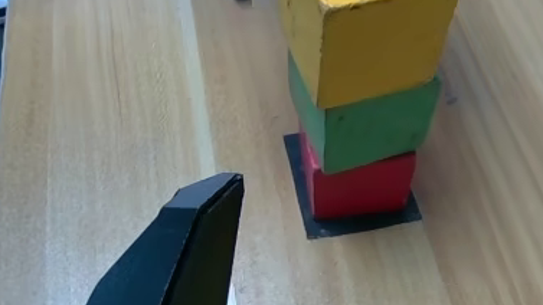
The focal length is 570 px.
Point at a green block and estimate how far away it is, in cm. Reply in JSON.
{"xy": [359, 133], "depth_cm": 18.7}
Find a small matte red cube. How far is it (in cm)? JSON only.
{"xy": [375, 189], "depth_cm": 22.4}
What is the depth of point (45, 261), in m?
0.218
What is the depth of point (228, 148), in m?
0.252
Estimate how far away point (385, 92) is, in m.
0.172
